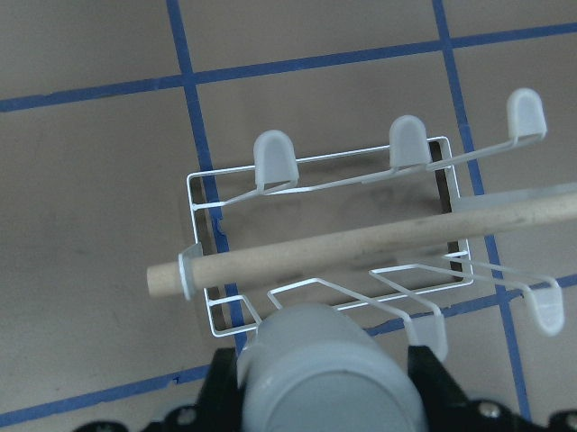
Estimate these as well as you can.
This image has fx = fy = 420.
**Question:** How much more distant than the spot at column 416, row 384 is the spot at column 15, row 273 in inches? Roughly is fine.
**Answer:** roughly 7 in

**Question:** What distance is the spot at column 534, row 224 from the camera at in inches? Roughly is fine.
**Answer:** roughly 8 in

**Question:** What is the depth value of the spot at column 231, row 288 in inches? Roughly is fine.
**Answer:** roughly 14 in

